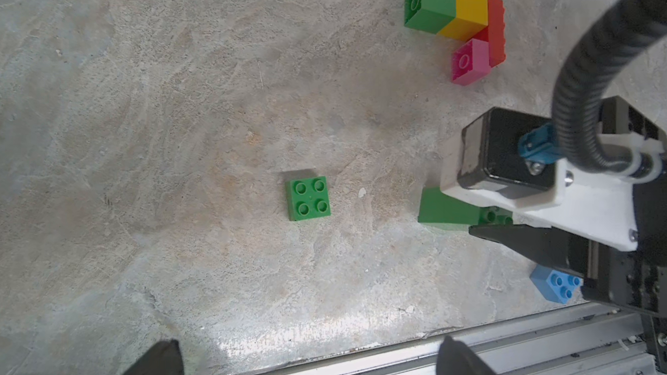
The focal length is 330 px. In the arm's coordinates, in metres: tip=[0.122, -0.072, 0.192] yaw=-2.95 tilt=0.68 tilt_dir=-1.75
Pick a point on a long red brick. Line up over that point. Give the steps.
Long red brick: at (496, 28)
Where the gripper would land: (246, 267)
Error right in the image: about 0.239 m
Error up in the image: about 0.214 m
Image right, in the arm's axes = (cos(yaw), sin(yaw)) = (cos(-2.95), sin(-2.95)) = (-0.982, -0.190)
Image up, in the arm's axes = (-sin(yaw), cos(yaw)) = (0.190, -0.982)
Move = error right * image right + error up * image up = 0.239 * (-0.982, -0.190) + 0.214 * (0.190, -0.982) = (-0.194, -0.256) m
Goal = tip + move = (0.122, -0.072) + (-0.194, -0.256) = (-0.072, -0.328) m
Distance to move = sqrt((-0.194)^2 + (-0.256)^2) = 0.321 m
Lined up already (within 0.02 m)? 0.321 >= 0.02, so no
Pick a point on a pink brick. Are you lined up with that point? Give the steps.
Pink brick: at (470, 62)
Where the gripper would land: (246, 267)
Error right in the image: about 0.211 m
Error up in the image: about 0.179 m
Image right, in the arm's axes = (cos(yaw), sin(yaw)) = (cos(-2.95), sin(-2.95)) = (-0.982, -0.190)
Image up, in the arm's axes = (-sin(yaw), cos(yaw)) = (0.190, -0.982)
Move = error right * image right + error up * image up = 0.211 * (-0.982, -0.190) + 0.179 * (0.190, -0.982) = (-0.173, -0.216) m
Goal = tip + move = (0.122, -0.072) + (-0.173, -0.216) = (-0.051, -0.288) m
Distance to move = sqrt((-0.173)^2 + (-0.216)^2) = 0.277 m
Lined up (within 0.02 m)? 0.277 >= 0.02, so no
